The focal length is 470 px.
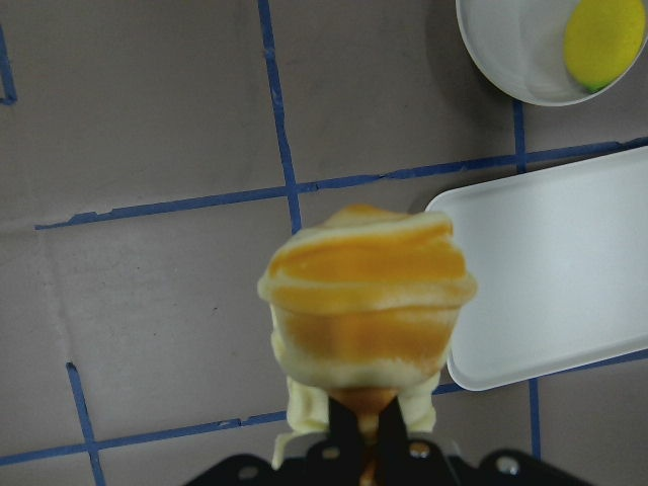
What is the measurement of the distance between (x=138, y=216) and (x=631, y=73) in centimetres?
51.8

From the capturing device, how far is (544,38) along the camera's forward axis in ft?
1.506

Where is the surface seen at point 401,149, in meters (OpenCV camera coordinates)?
(0.072, -0.091, 0.469)

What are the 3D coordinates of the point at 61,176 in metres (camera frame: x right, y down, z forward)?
(-0.256, -0.060, 0.445)

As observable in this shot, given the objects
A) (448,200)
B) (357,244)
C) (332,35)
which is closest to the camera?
(357,244)

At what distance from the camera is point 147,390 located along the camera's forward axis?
48.6cm

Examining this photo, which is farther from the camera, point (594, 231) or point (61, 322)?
point (594, 231)

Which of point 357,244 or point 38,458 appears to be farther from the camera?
point 38,458

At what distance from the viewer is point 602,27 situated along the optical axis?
413 millimetres

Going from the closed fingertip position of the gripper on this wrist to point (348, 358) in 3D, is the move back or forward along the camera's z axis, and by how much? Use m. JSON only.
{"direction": "back", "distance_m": 0.018}

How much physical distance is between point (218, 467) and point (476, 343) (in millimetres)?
445

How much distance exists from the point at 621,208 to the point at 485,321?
0.617ft

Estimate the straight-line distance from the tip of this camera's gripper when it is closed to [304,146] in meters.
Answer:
0.339

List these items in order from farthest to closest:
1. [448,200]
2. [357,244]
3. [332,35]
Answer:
[448,200], [332,35], [357,244]

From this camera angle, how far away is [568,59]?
44.7 centimetres

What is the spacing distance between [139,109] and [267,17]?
149 mm

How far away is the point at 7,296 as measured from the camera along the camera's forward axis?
0.457 m

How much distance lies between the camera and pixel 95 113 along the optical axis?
43.9 cm

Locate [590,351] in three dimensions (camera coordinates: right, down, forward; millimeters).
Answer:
(291, 125, 522)

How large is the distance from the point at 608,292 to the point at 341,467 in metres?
0.505

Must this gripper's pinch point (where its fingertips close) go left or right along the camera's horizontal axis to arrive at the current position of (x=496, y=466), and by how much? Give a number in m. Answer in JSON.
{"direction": "right", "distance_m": 0.027}

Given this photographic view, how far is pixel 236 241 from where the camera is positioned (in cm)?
47.0

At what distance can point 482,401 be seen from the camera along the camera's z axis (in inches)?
20.52

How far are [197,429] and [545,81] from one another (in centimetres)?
50.7

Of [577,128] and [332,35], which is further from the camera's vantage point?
[577,128]

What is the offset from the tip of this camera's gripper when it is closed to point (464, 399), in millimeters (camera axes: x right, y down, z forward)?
(138, 117, 359)

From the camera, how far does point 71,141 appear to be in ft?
1.446
